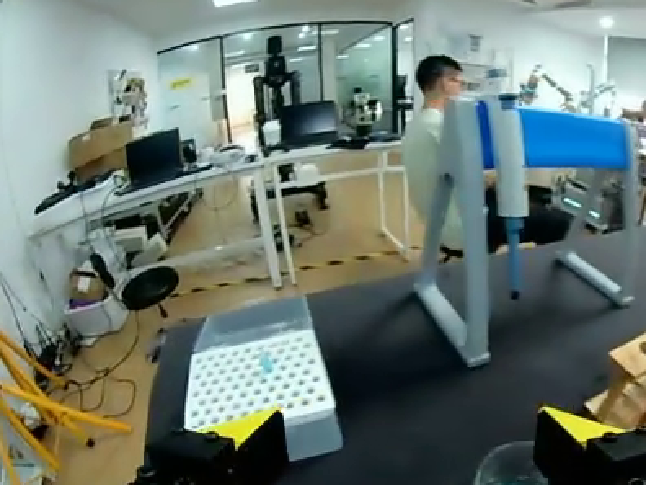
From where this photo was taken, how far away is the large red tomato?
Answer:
Not in frame
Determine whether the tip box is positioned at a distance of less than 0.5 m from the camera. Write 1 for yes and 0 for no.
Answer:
1
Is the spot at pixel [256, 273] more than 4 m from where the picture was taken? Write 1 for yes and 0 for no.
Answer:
0
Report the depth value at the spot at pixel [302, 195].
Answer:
3.57 m
